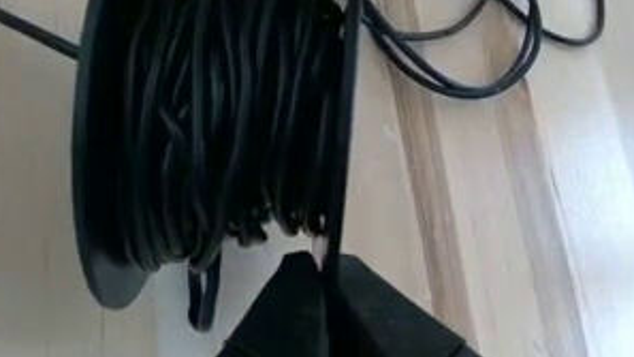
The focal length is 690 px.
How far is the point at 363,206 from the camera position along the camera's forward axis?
18.0 centimetres

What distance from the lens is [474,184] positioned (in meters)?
0.205

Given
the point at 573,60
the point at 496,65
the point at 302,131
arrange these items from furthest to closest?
the point at 573,60 → the point at 496,65 → the point at 302,131

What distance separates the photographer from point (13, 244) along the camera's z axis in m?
0.128

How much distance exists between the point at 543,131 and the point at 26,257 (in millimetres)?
168

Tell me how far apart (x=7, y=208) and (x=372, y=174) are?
3.66 inches

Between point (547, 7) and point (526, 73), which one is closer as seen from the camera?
point (526, 73)

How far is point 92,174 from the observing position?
0.097m

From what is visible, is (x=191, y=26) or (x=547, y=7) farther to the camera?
(x=547, y=7)

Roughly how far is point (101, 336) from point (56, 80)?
0.055m

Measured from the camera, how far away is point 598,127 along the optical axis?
0.250 meters

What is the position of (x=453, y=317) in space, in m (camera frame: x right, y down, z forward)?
(0.035, 0.036, 0.184)

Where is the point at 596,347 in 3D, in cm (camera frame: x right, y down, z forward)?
(8.2, 5.0, 21.1)

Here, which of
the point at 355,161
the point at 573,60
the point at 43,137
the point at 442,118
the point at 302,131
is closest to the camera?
the point at 302,131

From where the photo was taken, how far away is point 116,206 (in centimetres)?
10.3

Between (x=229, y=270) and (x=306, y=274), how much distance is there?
0.202 ft

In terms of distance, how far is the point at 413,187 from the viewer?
19.1 centimetres

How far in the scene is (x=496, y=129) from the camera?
21.9 cm

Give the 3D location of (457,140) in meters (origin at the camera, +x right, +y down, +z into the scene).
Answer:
(0.041, -0.011, 0.207)

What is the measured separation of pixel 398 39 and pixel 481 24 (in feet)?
0.143

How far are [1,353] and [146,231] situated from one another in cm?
4.3

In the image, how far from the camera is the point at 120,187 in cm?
10.3

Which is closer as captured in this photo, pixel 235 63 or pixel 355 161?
pixel 235 63
